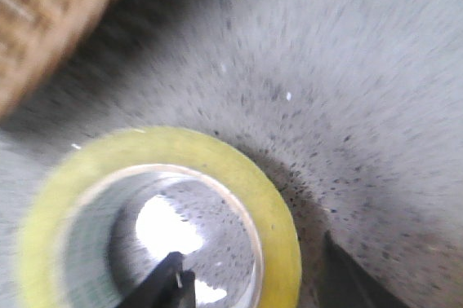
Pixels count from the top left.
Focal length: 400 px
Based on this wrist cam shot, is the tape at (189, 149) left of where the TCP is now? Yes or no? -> yes
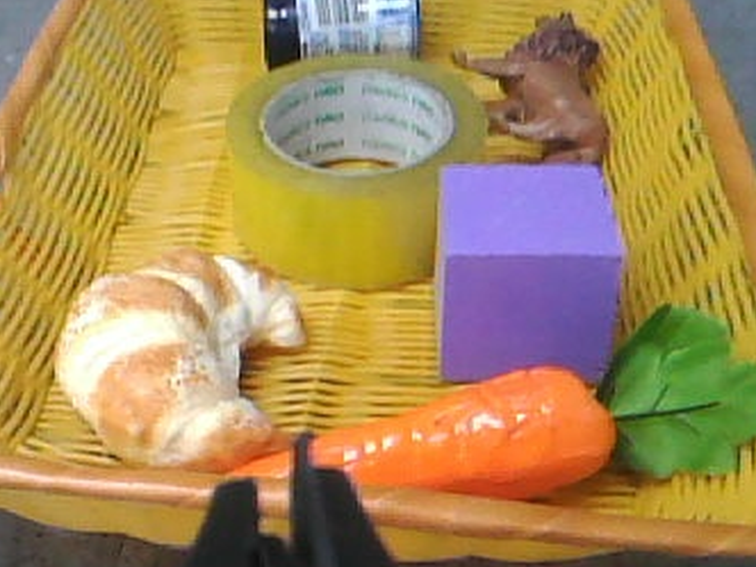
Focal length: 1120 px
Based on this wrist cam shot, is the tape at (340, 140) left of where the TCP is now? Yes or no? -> no
